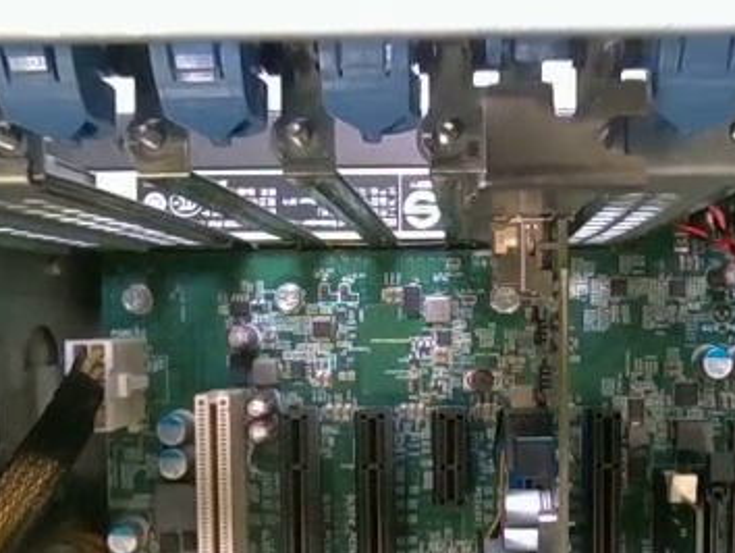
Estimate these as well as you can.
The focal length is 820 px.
Which is the far one, the spot at pixel [723, 61] or the spot at pixel [9, 250]?
[A] the spot at pixel [9, 250] [B] the spot at pixel [723, 61]
A

Which is the far one, the spot at pixel [725, 28] or the spot at pixel [297, 138]?
[A] the spot at pixel [725, 28] [B] the spot at pixel [297, 138]
B

Camera-to-spot at pixel [133, 381] range?
[A] 60 millimetres [B] 114 millimetres [C] 218 millimetres
C

Tell me how far into the scene the spot at pixel [258, 497] sits, measured from the camera.
[A] 224 millimetres [B] 357 millimetres [C] 141 millimetres
A

Estimate the distance that separates the spot at pixel [725, 28] and the spot at pixel [297, 138].
[A] 39 millimetres [B] 62 millimetres [C] 151 millimetres [D] 97 millimetres
B

How far apart, point to point, are the spot at pixel [133, 381] and the spot at pixel [9, 250]?
[A] 104 millimetres [B] 163 millimetres [C] 67 millimetres [D] 43 millimetres
D

Say how far the spot at pixel [258, 497] is from the spot at pixel [115, 373].
[A] 32 millimetres [B] 51 millimetres
B

